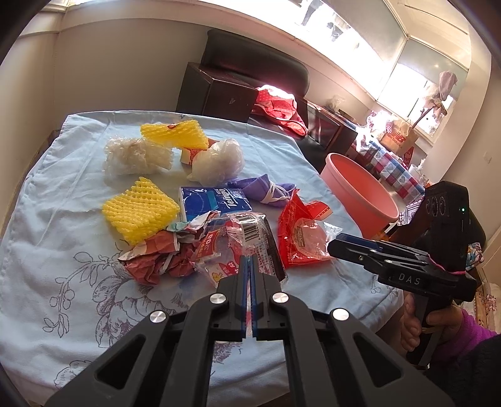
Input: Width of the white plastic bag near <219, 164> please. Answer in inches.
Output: 1.8 inches
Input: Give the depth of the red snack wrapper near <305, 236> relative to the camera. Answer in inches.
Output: 9.0 inches
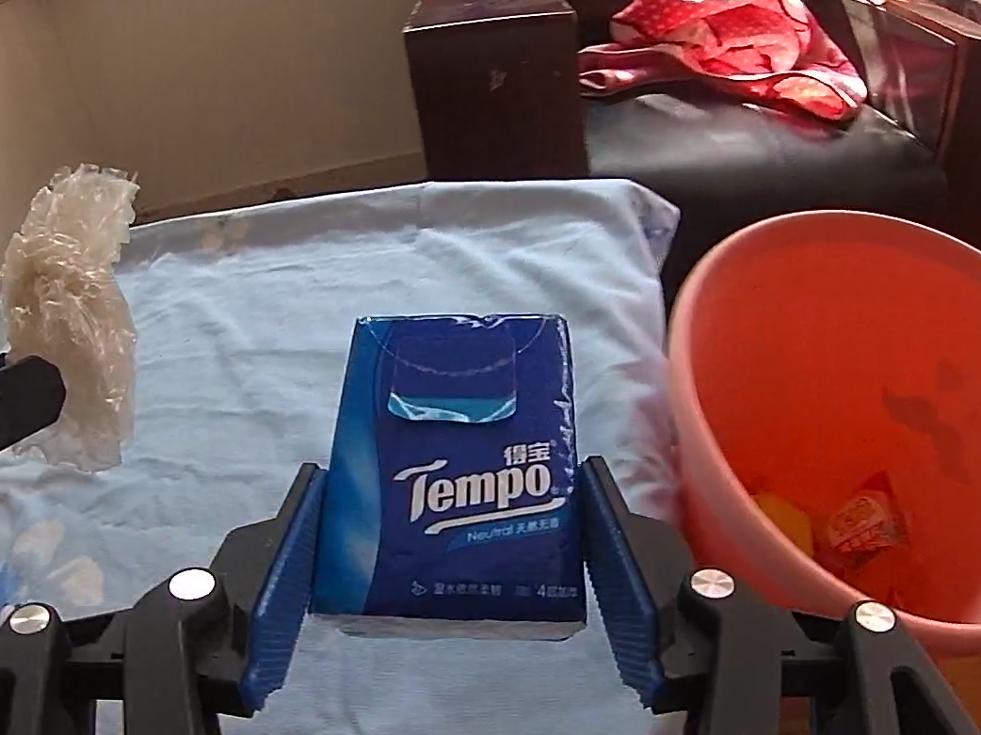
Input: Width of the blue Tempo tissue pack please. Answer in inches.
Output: 2.0 inches
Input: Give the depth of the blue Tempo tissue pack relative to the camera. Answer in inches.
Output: 4.2 inches
